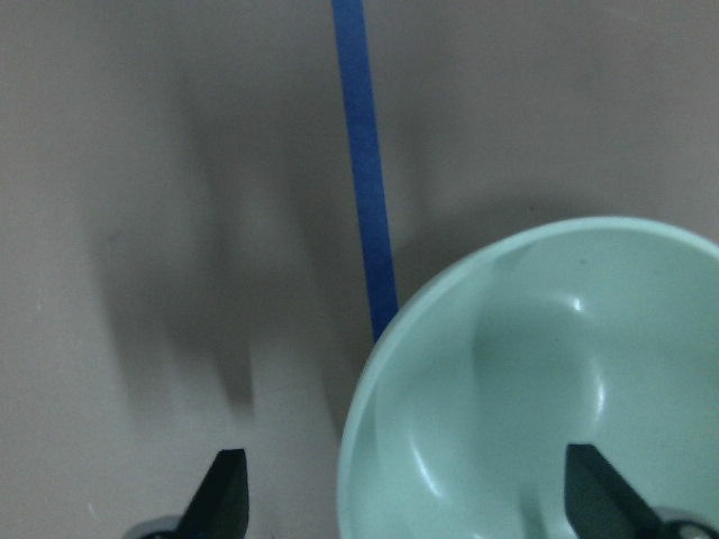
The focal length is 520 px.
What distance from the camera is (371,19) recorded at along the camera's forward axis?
6.62 inches

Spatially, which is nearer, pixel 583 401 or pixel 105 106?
pixel 105 106

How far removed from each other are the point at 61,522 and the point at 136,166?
0.403 feet

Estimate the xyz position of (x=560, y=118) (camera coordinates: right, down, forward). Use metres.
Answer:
(0.069, -0.053, 0.181)

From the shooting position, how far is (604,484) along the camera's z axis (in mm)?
121

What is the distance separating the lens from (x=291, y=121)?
16.9cm

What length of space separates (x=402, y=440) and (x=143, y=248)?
10.7 cm

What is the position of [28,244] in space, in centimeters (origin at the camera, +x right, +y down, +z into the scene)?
(-10.5, -0.9, 16.3)

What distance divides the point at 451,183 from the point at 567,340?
0.068 m

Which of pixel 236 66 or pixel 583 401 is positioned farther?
pixel 583 401

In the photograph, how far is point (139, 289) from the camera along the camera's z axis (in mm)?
170

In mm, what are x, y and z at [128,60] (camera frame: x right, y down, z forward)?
(-72, -65, 160)

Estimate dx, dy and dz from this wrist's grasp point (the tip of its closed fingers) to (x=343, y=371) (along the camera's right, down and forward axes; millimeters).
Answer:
(-19, -23, 22)

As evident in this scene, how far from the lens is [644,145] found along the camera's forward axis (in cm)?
18.7

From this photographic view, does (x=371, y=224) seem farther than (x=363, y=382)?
Yes

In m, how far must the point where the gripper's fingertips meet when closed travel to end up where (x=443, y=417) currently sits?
0.027

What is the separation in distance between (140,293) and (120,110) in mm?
58

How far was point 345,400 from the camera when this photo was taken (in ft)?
0.603

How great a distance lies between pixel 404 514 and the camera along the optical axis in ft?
0.561

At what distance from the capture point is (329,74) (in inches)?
6.64

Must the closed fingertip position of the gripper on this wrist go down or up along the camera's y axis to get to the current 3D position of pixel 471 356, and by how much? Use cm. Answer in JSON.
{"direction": "up", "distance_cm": 2.8}

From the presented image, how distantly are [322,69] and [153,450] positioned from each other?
0.458 ft

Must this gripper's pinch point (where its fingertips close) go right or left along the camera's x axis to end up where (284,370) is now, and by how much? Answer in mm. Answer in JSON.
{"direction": "left", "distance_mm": 39}

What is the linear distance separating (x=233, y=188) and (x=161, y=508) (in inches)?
4.45

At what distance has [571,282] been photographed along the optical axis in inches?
6.75

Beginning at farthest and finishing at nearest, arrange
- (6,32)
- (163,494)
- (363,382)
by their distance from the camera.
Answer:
1. (163,494)
2. (6,32)
3. (363,382)

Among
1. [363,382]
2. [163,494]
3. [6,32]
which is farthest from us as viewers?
[163,494]
